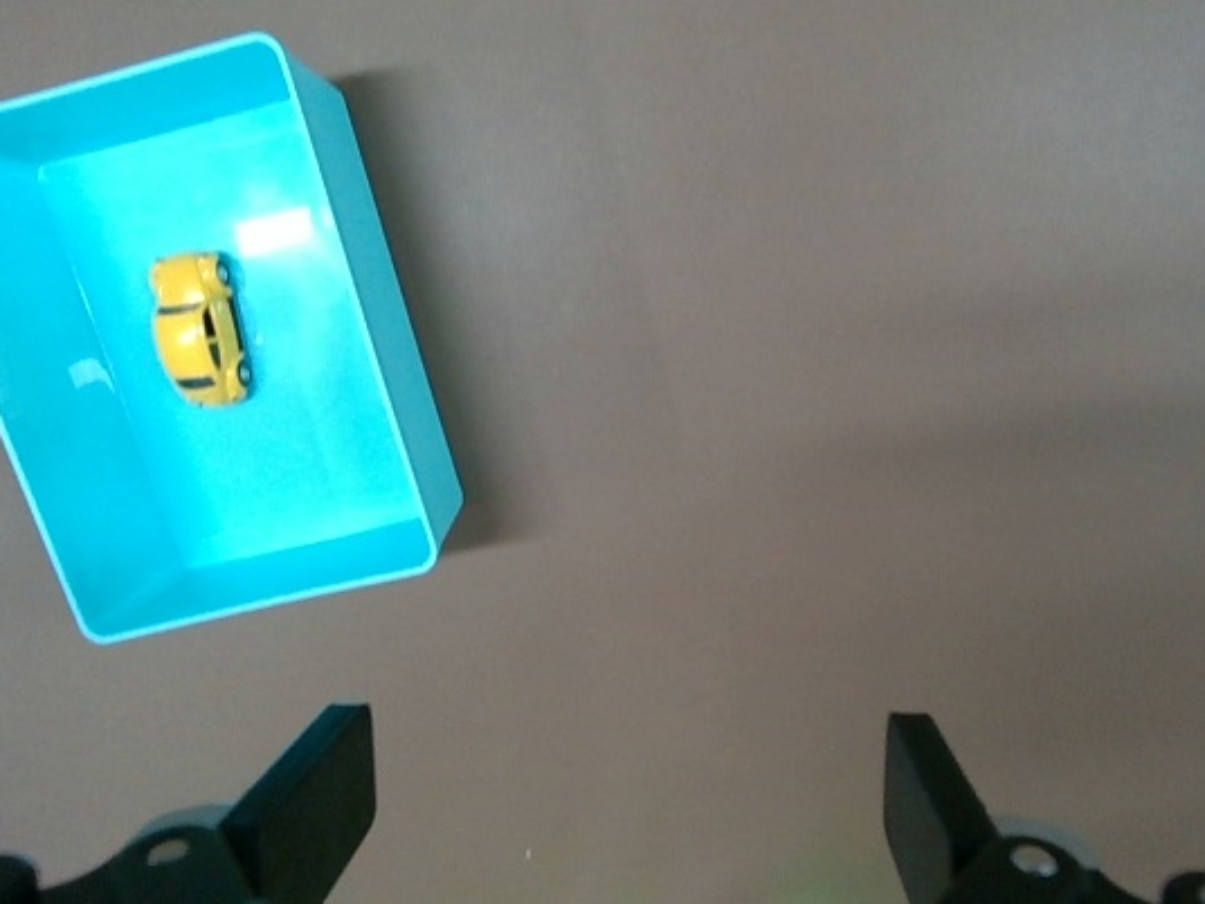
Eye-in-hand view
To set a sponge in the same half of the image as the car, should the robot put it in the left or right half?
=> left
Would cropping away the left half of this picture keep the car in view?
=> no
